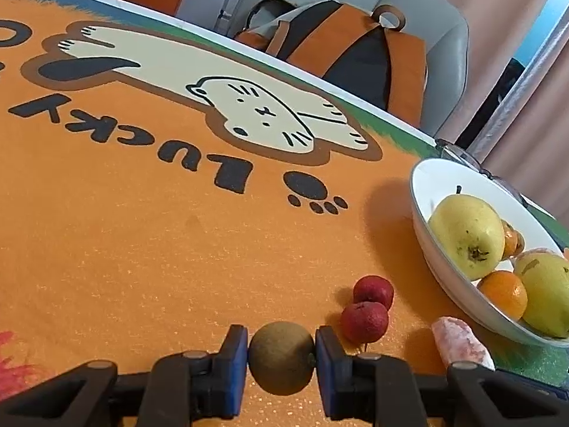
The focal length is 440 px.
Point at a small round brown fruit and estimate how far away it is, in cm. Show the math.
Pixel: (280, 356)
Endpoints: (282, 321), (282, 396)
Apparent size = 396 − 321 = 75 px
Physical size ≈ 2.5 cm
Depth = focal length × physical size / apparent size = 440 × 2.5 / 75 = 14.7 cm
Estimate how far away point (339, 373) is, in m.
0.108
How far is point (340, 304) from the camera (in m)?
0.261
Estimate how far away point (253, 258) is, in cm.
25.8
